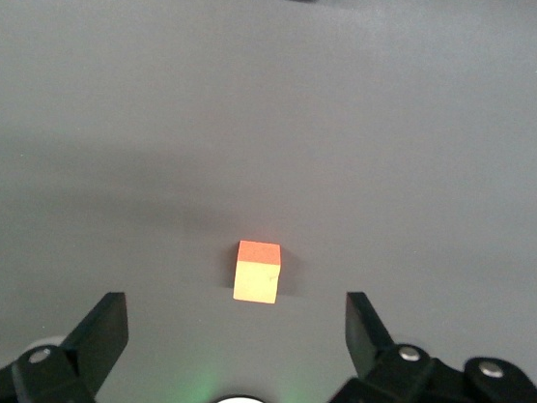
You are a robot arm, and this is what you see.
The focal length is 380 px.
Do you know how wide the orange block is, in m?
0.059 metres

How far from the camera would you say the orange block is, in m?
0.514 metres

